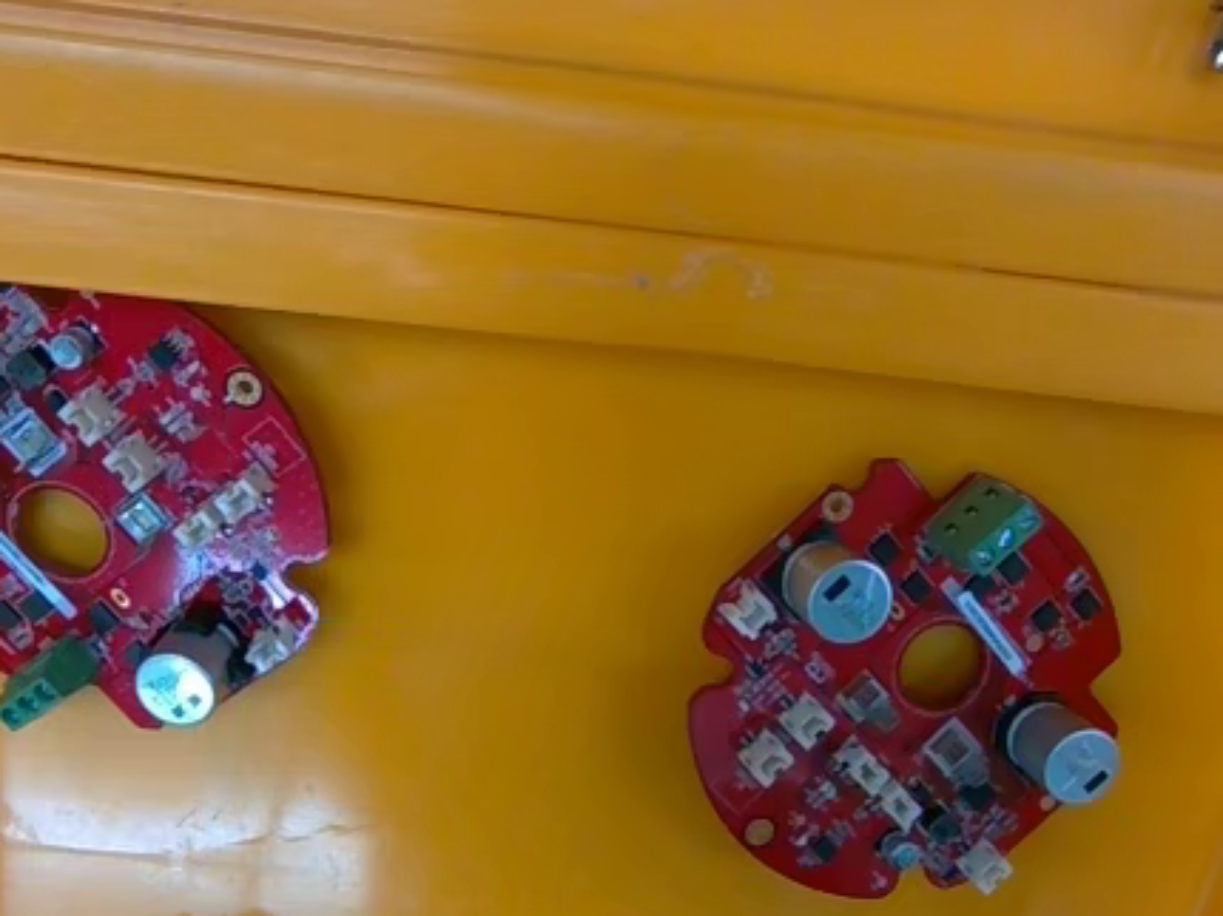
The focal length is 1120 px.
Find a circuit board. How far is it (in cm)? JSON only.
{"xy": [817, 763], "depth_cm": 22.5}
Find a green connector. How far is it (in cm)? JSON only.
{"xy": [63, 669], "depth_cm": 21.8}
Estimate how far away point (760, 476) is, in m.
0.219
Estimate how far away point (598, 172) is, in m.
0.138
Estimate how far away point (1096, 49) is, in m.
0.194
